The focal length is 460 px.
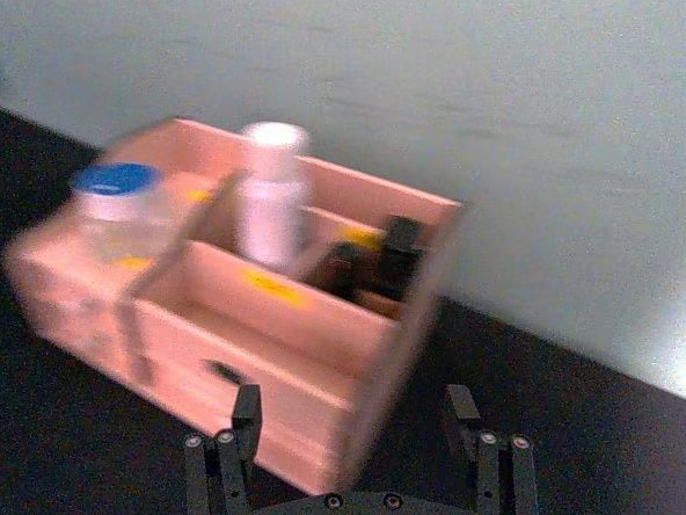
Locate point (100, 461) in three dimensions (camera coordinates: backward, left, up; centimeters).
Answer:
(-30.1, 16.3, -13.7)

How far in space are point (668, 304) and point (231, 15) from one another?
1.544ft

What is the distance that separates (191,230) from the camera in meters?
0.328

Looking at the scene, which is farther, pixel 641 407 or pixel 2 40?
pixel 2 40

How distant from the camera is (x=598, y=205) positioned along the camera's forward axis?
364 millimetres

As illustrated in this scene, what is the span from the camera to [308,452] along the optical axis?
0.299 meters

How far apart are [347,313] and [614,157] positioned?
23.4cm

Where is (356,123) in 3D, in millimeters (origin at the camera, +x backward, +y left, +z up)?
(-434, -13, 128)

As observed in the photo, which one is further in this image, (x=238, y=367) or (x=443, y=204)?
(x=443, y=204)

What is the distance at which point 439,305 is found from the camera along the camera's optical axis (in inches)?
17.60

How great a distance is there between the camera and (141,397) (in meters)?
0.341

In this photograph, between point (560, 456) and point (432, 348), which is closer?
point (560, 456)

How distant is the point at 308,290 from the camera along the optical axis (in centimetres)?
29.6

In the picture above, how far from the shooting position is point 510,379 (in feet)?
1.247

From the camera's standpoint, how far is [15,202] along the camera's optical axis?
53.4 centimetres

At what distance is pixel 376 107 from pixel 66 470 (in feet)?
1.213

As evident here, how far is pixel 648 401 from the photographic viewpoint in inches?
14.67

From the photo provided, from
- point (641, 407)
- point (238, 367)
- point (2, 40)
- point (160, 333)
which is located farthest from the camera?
point (2, 40)

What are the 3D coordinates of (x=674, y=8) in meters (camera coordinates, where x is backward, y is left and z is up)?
(-0.285, -0.206, 0.154)

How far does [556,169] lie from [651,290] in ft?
0.417

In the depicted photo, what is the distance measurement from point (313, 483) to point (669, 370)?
325 mm

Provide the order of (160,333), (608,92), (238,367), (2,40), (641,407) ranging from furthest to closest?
(2,40), (641,407), (608,92), (160,333), (238,367)

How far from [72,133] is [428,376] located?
642mm
